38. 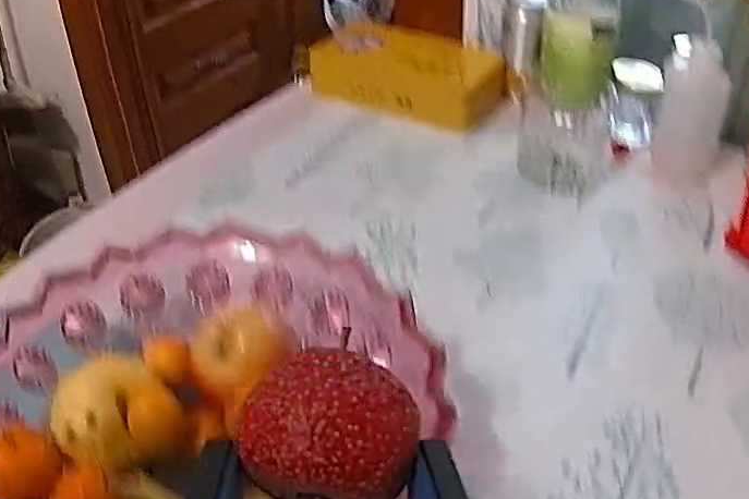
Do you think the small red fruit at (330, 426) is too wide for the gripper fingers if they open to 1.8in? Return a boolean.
false
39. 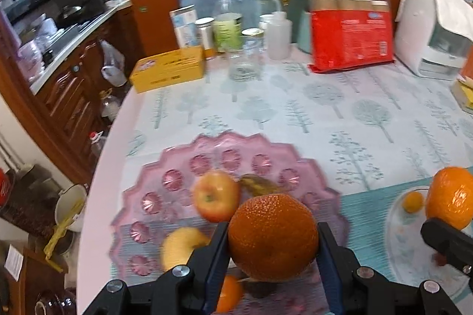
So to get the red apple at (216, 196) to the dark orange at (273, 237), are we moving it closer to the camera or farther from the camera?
closer
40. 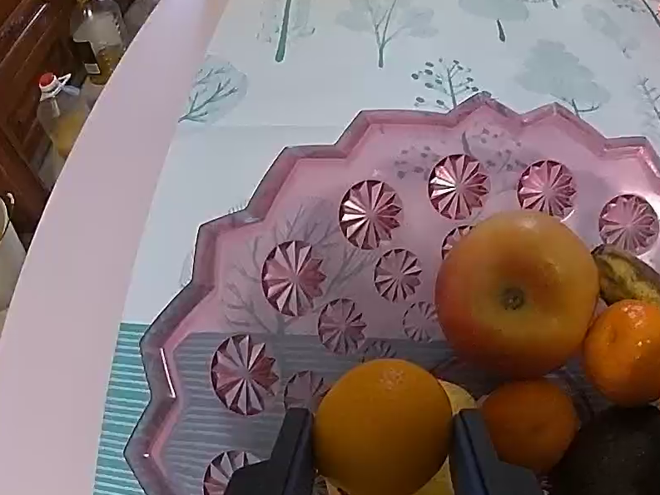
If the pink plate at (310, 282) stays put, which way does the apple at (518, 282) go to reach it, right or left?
left
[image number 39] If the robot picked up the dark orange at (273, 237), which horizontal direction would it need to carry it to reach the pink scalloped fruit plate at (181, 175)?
left
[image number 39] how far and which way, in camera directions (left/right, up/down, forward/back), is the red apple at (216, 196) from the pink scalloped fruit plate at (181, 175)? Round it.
2in right, 1in down, 2in back
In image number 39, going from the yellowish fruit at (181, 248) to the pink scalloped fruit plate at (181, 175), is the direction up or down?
up
